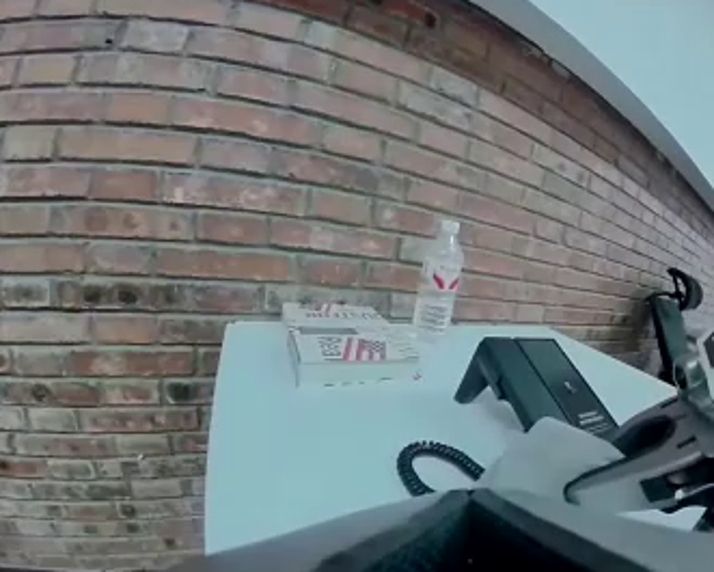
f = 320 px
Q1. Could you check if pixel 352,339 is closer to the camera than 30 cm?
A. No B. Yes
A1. A. No

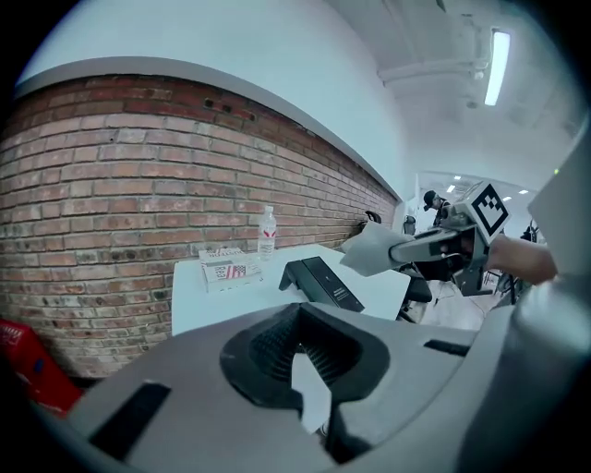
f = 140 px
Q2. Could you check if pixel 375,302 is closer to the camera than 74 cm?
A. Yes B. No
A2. A. Yes

